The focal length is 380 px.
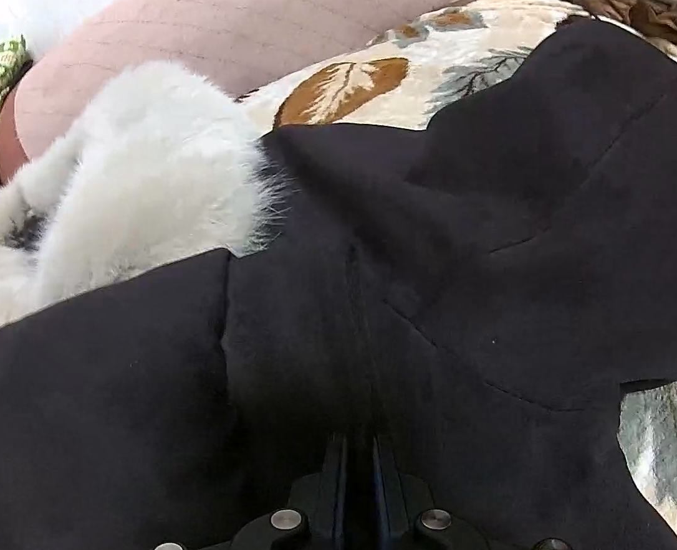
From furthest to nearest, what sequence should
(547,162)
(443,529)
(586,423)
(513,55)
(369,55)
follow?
(369,55), (513,55), (547,162), (586,423), (443,529)

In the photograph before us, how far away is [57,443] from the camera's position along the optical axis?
0.303 feet

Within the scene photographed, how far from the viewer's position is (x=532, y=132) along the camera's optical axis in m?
0.124

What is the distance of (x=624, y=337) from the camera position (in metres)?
0.092

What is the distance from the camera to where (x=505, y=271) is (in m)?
0.113

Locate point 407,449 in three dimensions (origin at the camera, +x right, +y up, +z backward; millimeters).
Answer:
(19, -47, -96)

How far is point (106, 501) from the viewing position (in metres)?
0.083

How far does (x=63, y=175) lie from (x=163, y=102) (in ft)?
0.427

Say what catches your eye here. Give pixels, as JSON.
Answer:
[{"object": "black coat", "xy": [487, 263]}]

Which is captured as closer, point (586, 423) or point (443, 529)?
point (443, 529)

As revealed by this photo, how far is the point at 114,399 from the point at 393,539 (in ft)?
0.300

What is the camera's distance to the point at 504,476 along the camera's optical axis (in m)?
0.087

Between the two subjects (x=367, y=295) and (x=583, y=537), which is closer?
(x=583, y=537)

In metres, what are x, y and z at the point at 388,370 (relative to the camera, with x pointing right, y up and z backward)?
(0.015, -0.028, -0.110)

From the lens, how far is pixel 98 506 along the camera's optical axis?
8.2 cm

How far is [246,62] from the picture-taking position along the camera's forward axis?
39.7cm

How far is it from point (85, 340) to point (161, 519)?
66mm

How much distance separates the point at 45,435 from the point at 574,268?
0.182 metres
